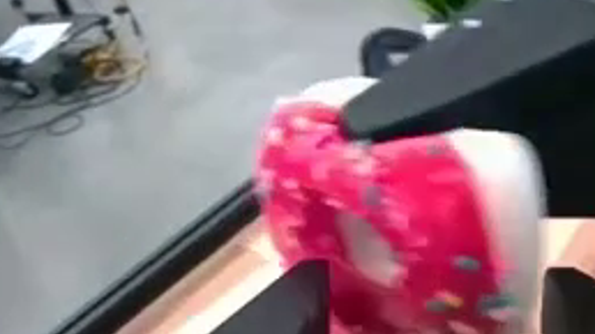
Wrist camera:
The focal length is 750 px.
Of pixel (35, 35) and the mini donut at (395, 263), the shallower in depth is the mini donut at (395, 263).
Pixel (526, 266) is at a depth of 9.5 centimetres.
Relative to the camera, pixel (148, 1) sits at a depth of 416.7 centimetres.
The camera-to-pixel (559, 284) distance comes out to 9.6 centimetres.
